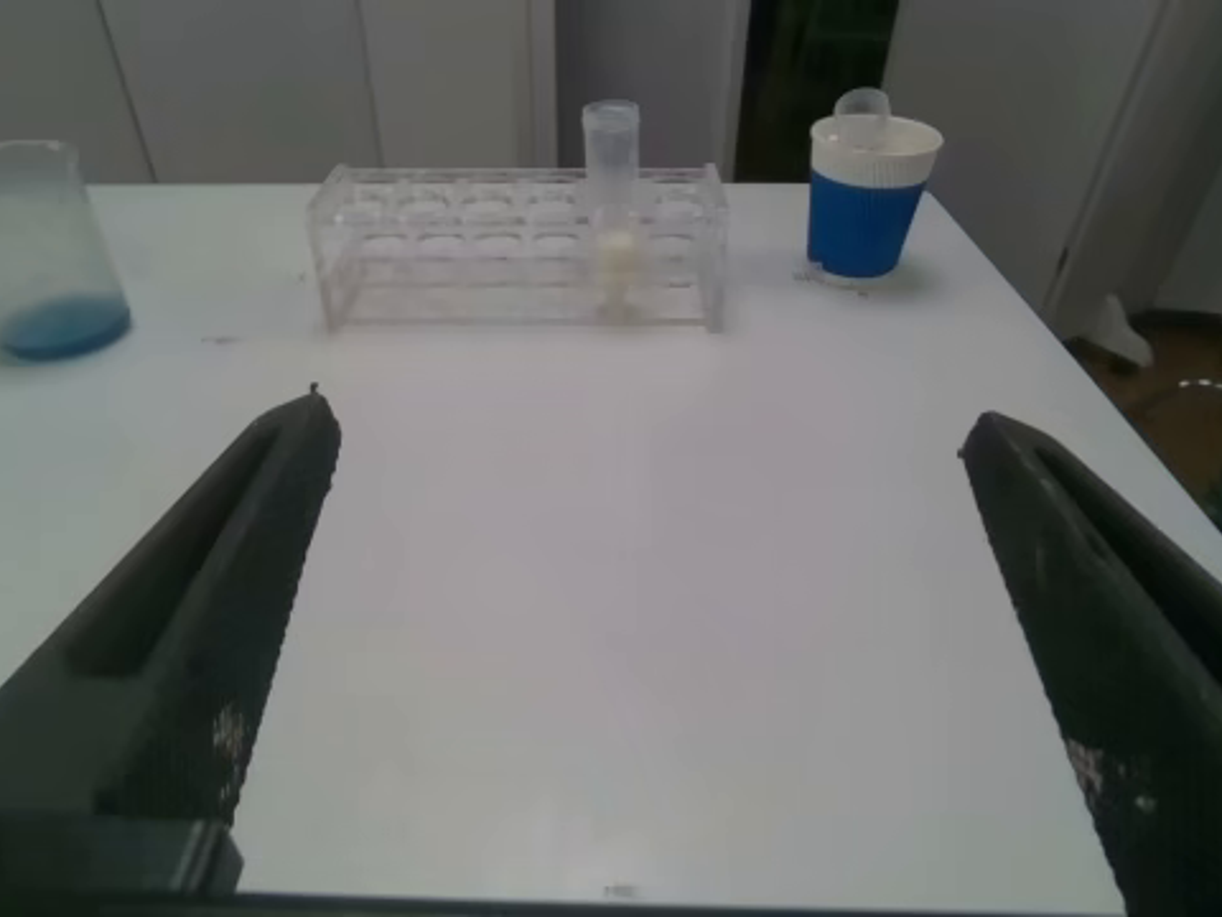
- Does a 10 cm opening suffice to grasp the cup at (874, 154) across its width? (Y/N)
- Y
